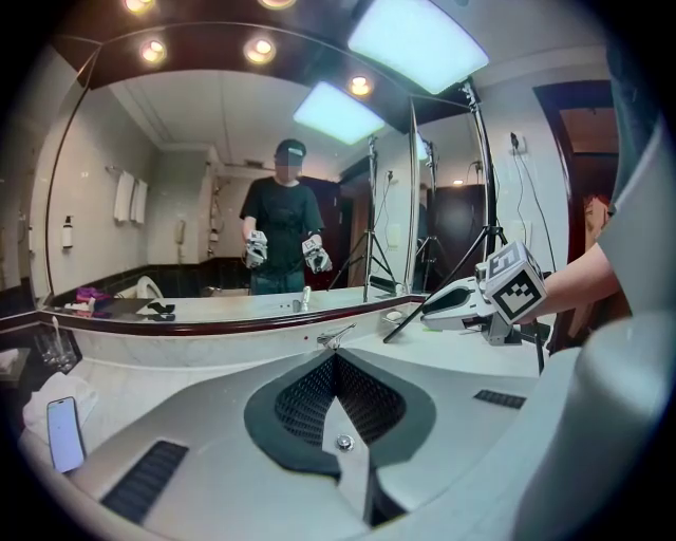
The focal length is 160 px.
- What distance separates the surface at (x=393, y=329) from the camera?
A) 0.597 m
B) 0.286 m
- A)
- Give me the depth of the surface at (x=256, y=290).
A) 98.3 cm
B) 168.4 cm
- A)
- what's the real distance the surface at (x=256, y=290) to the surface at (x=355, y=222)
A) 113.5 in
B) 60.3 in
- B)
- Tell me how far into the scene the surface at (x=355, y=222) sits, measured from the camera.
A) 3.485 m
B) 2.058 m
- B)
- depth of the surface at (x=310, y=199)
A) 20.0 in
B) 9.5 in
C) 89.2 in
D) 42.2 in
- D)
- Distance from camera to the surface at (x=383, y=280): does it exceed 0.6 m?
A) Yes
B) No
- A)
